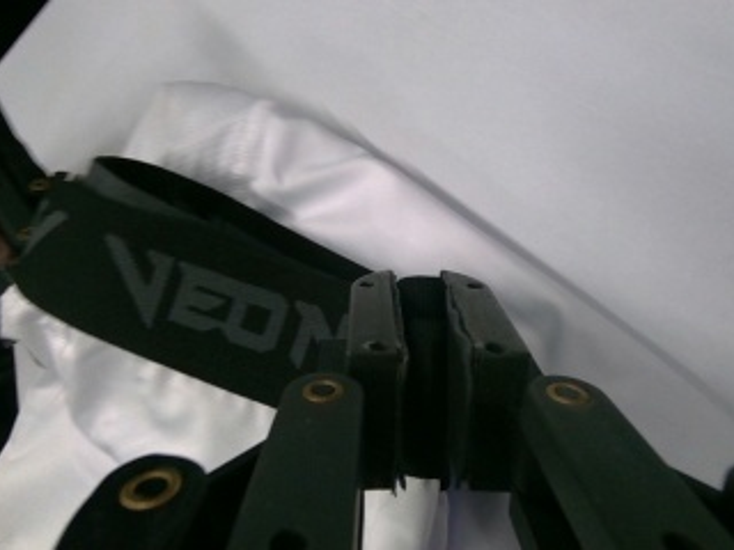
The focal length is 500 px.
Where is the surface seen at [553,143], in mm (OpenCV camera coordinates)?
(51, -36, 135)

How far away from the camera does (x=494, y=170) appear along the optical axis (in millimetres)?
141

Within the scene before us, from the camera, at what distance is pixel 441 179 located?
0.494 ft

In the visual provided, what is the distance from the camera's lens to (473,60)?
160mm

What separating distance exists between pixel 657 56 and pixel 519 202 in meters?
0.051

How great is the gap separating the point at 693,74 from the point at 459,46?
0.071 metres

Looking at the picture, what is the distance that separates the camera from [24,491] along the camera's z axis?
205mm

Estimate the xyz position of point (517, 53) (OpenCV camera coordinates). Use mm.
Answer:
(46, -68, 152)

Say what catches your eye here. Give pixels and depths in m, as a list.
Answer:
- lettered waistband [191,303]: 0.135 m

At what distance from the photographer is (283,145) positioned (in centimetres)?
16.5

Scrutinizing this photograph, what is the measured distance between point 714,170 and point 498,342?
76 mm

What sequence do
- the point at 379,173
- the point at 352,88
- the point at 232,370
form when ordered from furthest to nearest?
1. the point at 352,88
2. the point at 379,173
3. the point at 232,370

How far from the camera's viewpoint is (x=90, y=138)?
0.301m

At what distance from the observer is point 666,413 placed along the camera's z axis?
10.0 cm

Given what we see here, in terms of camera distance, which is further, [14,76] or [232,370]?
[14,76]

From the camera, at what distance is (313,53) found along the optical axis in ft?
0.677

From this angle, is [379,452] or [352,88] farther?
[352,88]
